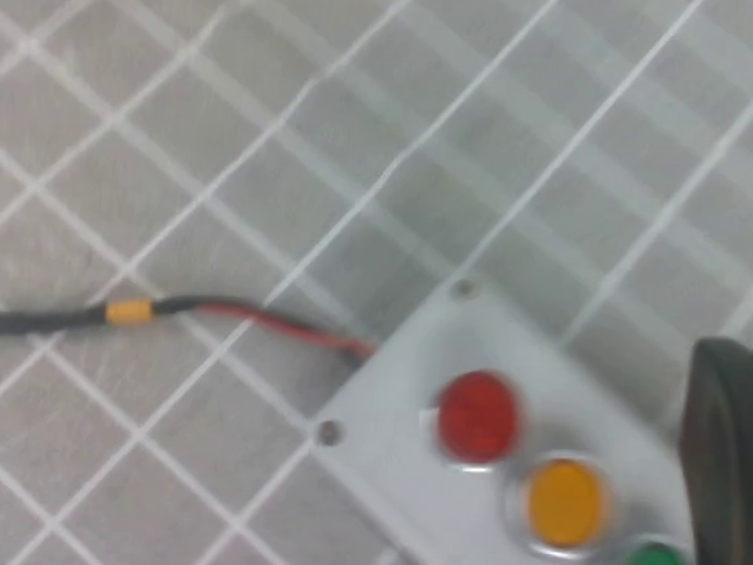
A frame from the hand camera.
**The red button — how wide is it in reality?**
23 millimetres.

**I'd like the distance from the camera to the red button.**
234 millimetres.

